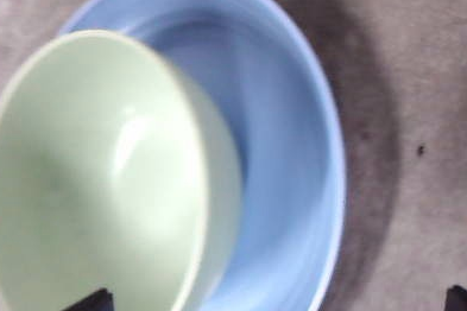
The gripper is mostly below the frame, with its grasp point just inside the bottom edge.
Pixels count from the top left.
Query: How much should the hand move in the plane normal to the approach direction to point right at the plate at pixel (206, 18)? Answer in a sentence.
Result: In the tool frame, pointing the fingers straight at the plate at pixel (206, 18) calls for a shift of 35 millimeters to the left and 50 millimeters up.
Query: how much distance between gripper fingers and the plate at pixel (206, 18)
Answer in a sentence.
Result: Measured at the fingertips, my distance to the plate at pixel (206, 18) is 171 millimeters.
